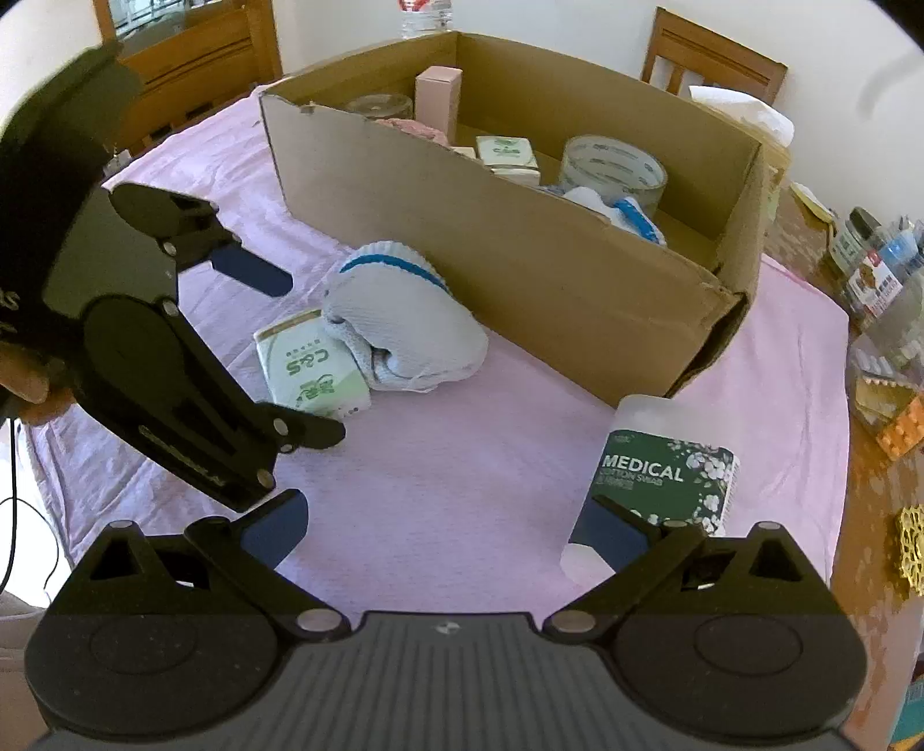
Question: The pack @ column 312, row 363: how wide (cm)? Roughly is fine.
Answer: Close to 4cm.

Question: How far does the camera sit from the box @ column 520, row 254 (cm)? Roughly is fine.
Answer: The camera is 17cm from the box @ column 520, row 254.

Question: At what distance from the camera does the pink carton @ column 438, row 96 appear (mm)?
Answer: Close to 273mm.

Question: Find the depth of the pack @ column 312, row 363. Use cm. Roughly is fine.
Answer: It's 20cm away.

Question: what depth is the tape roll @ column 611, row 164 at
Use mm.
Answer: It's 298mm away.

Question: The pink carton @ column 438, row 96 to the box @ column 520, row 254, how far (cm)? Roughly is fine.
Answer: Straight line: 20cm.

